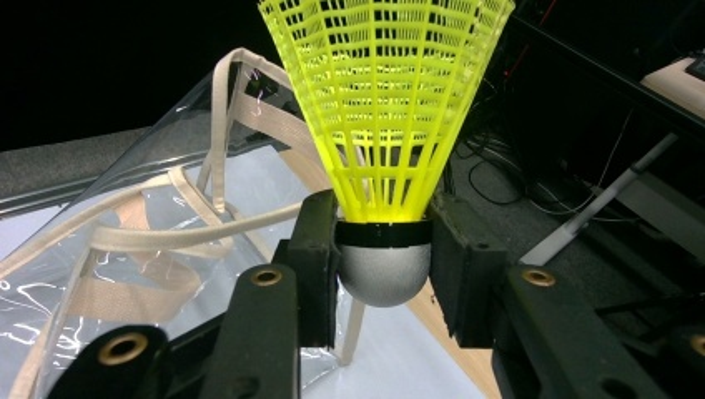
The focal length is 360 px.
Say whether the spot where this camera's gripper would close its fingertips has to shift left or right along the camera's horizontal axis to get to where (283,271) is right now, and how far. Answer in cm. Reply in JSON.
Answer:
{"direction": "left", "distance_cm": 2.2}

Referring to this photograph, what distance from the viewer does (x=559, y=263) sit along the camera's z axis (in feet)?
4.53

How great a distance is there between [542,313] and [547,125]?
1646mm

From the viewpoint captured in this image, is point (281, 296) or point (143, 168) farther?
point (143, 168)

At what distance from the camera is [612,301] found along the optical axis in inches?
51.53

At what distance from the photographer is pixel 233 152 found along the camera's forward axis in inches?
18.58

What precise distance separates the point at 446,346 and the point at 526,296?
13.10 inches

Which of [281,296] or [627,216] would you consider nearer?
[281,296]

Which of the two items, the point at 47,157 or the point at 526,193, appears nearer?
the point at 47,157

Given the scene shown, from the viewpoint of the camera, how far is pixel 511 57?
1627 mm

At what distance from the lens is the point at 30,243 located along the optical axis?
0.27m

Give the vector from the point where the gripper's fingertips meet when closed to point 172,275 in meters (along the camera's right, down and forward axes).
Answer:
(-0.137, 0.048, 0.144)

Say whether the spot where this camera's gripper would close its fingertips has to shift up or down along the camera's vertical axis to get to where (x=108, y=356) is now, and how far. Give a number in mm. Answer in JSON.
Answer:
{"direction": "down", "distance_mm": 17}

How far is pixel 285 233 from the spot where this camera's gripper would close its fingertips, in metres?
0.31

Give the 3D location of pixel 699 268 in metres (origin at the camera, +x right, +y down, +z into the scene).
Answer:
(1.485, 0.298, 1.538)

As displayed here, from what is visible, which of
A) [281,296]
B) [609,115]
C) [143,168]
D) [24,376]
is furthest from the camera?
[609,115]

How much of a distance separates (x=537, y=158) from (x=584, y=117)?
275 mm

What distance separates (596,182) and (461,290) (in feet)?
5.96

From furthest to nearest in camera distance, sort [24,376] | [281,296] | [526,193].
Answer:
1. [526,193]
2. [24,376]
3. [281,296]

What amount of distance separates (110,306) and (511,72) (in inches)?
71.20

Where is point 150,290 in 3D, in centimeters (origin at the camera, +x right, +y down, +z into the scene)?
(-13.6, 6.2, 24.3)

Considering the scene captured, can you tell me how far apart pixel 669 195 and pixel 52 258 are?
1.59 m

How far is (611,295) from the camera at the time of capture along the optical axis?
4.368 feet

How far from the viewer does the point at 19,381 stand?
21.2 cm

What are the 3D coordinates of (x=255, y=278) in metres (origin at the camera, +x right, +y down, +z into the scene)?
(-0.019, 0.015, 0.069)

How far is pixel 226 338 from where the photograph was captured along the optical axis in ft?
0.18

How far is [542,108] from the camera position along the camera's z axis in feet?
4.91
